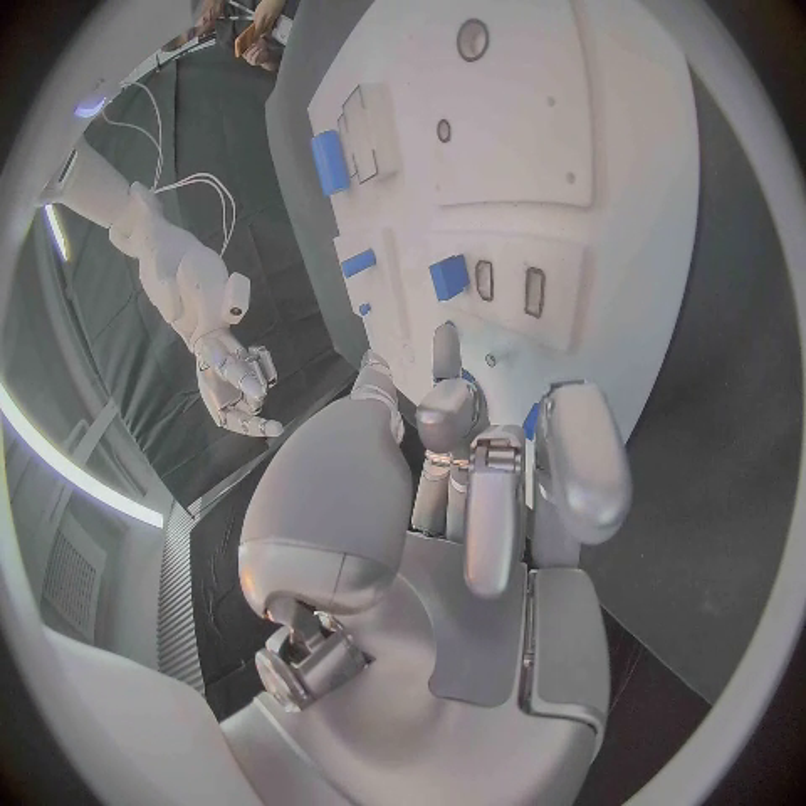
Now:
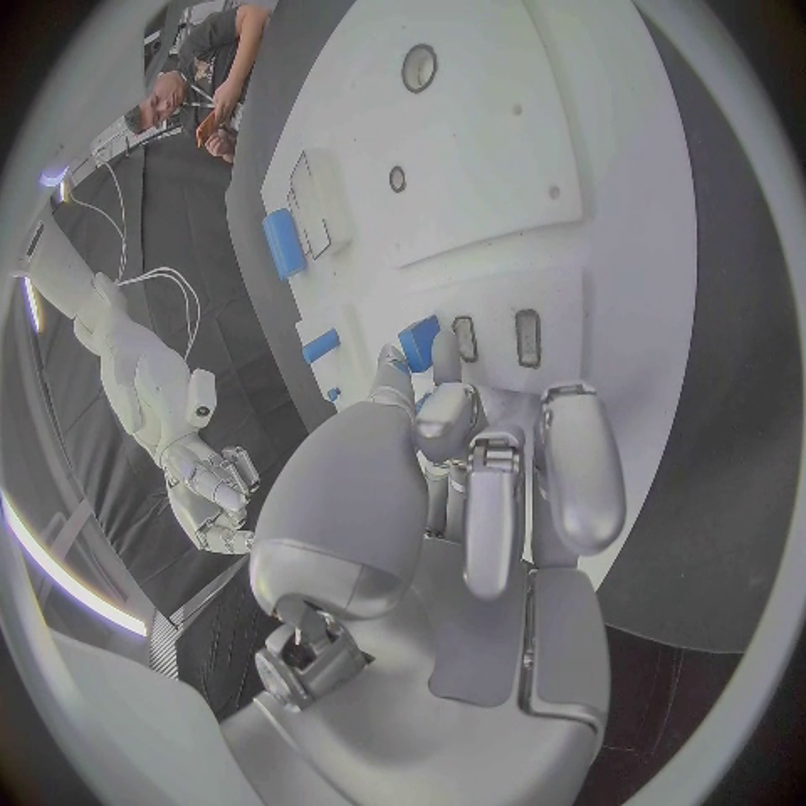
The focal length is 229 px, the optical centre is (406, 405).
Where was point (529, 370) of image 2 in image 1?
[532, 318]
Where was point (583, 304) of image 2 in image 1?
[584, 276]
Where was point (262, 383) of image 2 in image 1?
[291, 292]
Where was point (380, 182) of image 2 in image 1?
[428, 129]
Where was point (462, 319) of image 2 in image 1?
[484, 263]
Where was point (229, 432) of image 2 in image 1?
[257, 333]
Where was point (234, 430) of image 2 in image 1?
[261, 333]
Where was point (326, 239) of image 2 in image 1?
[374, 167]
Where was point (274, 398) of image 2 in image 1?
[301, 308]
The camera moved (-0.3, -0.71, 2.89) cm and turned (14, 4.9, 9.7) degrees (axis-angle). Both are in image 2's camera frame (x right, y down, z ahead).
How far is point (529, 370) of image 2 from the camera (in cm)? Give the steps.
Same point in image 1: (532, 318)
Lens distortion: too large to triangulate
Depth ≈ 10.7 cm
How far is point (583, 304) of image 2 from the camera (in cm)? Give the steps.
Same point in image 1: (584, 276)
Lens distortion: too large to triangulate
Depth ≈ 7.9 cm
